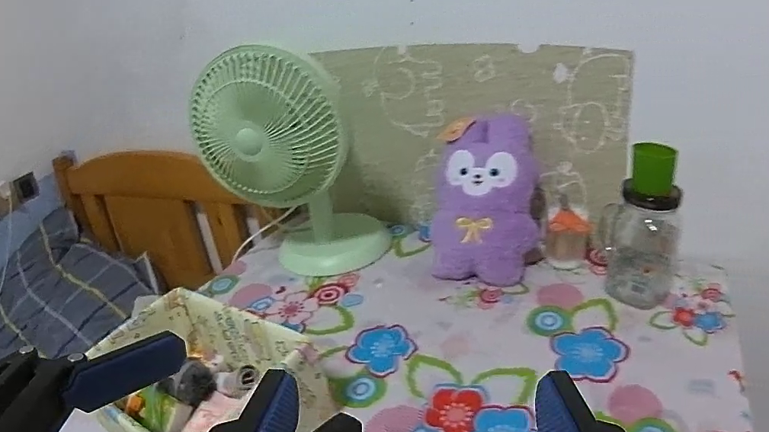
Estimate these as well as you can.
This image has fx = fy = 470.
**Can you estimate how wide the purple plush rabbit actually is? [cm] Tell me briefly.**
I'd put it at 12.0 centimeters.

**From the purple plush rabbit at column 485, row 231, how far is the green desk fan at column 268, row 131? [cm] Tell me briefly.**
About 28.3 centimeters.

